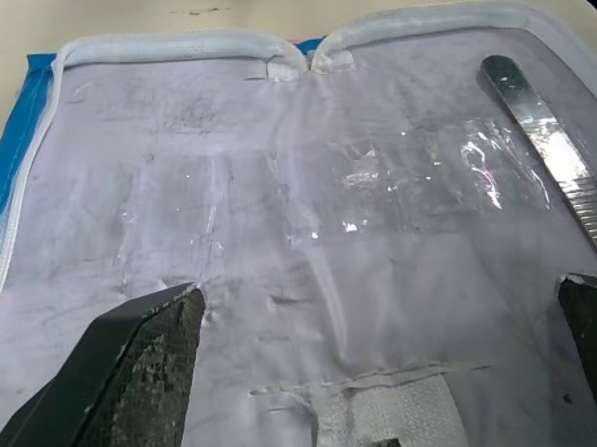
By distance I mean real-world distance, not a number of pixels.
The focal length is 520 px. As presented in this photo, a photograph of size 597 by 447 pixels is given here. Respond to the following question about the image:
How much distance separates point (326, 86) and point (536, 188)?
0.07 m

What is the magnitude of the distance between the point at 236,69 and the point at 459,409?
12.7cm

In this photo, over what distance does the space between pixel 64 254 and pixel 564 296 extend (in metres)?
0.11

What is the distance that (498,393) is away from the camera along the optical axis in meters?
0.09

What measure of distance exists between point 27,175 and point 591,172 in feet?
0.47

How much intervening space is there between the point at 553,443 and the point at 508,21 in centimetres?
14.7

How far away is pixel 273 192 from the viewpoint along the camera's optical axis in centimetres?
13.0

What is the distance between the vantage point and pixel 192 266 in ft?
0.38

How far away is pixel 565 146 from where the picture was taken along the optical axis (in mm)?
131

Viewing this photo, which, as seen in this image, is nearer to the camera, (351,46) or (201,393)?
(201,393)

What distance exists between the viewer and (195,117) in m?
0.16

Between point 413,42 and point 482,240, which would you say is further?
point 413,42

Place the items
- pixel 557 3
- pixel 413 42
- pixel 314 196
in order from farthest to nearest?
pixel 557 3, pixel 413 42, pixel 314 196

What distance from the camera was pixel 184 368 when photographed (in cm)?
9.2

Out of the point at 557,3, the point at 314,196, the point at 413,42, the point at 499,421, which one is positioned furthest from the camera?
the point at 557,3

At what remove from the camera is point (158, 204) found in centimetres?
13.0

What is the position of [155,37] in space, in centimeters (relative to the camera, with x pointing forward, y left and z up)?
(18.2, 4.8, 6.3)

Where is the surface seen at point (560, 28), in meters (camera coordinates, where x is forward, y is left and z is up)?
(0.171, -0.088, 0.066)

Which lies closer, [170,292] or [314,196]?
[170,292]

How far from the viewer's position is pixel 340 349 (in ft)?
0.32

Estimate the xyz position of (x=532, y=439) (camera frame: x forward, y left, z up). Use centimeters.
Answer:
(8.2, -3.9, -3.6)

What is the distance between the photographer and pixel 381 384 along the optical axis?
0.304ft

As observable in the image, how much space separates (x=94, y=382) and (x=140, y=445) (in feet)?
0.04
